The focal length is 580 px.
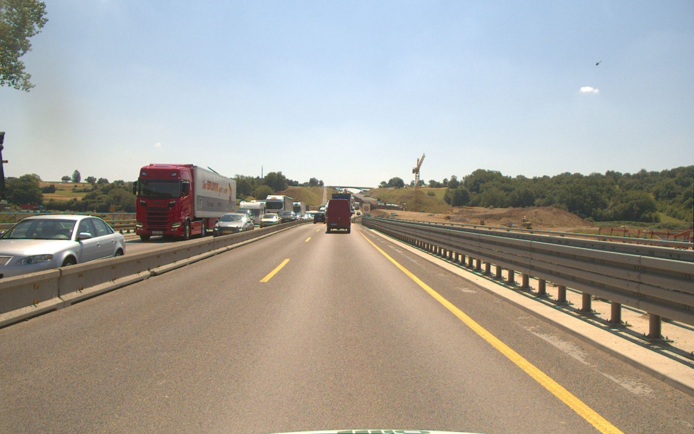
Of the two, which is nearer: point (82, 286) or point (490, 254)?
point (82, 286)

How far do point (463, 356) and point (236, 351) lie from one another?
256cm

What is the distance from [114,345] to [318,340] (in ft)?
7.85

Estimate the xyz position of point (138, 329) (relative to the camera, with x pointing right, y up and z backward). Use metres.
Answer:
(-2.82, -1.46, -7.72)

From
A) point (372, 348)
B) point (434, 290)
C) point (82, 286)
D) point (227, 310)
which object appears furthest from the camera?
point (434, 290)

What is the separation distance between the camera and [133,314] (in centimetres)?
878

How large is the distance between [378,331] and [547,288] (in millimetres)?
5595

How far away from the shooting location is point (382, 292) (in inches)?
468

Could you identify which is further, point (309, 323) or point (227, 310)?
point (227, 310)

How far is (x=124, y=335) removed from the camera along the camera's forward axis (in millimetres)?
7374

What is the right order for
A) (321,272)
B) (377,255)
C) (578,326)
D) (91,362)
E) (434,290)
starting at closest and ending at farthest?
(91,362), (578,326), (434,290), (321,272), (377,255)

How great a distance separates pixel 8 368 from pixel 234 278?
26.9ft

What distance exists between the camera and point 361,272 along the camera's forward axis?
15.8 meters

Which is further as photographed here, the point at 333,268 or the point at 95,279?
the point at 333,268

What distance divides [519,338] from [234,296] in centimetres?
558

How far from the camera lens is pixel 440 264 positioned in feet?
59.2

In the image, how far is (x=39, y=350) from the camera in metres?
6.49

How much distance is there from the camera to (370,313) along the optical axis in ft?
30.3

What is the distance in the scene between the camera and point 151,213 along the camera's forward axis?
3095 cm

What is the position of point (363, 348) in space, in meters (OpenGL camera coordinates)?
(0.13, -1.50, -6.84)

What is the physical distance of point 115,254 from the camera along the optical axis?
44.6ft

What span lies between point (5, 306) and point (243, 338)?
3.31m

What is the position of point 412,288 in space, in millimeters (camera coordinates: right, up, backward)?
(1300, -1535, -12629)
